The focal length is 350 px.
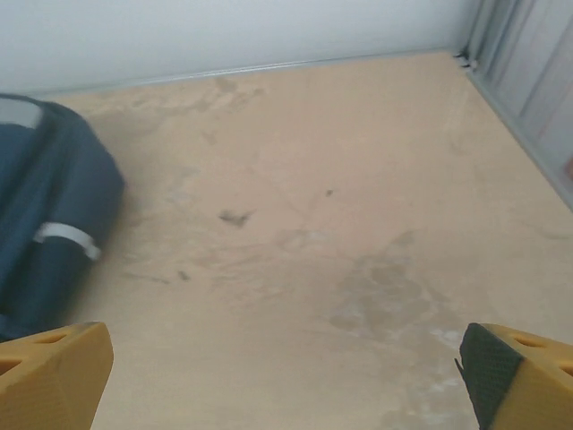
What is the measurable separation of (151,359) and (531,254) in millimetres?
324

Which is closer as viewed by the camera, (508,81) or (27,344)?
(27,344)

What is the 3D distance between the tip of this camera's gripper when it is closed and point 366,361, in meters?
0.19

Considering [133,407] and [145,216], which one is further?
[145,216]

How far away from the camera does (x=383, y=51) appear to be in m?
0.59

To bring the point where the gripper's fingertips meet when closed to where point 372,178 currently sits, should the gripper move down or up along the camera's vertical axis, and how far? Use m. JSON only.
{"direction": "up", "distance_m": 0.069}

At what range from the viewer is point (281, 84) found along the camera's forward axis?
19.23 inches

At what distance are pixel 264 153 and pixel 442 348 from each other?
26.2cm

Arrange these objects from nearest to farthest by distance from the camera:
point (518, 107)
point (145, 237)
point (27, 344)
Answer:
point (27, 344)
point (145, 237)
point (518, 107)

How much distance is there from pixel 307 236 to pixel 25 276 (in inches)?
8.90

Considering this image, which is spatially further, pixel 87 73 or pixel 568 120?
pixel 87 73

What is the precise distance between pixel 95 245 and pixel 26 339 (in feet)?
0.77

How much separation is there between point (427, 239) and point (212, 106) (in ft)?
1.04

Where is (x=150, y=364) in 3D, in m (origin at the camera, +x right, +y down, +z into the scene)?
(-0.102, 0.115, 0.266)

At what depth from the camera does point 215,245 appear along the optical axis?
0.33 metres

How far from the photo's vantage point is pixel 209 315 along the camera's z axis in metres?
0.29

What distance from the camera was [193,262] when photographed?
32.0cm

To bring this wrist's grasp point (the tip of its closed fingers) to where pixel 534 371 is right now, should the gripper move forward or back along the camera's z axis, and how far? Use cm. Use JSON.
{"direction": "back", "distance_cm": 2.6}

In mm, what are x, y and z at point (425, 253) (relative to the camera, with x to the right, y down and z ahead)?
(124, 35, 308)

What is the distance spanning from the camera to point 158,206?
0.37 metres

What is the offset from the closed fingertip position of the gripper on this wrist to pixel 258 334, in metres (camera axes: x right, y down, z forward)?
(-0.021, 0.061, 0.181)

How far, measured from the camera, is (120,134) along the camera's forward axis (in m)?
0.45

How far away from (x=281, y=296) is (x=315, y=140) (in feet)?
0.65

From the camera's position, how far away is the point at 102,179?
0.31 meters

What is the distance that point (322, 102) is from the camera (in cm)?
45.6

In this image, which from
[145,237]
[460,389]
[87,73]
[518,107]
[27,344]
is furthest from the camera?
[87,73]

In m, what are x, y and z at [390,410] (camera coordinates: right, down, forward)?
(0.072, 0.133, 0.235)
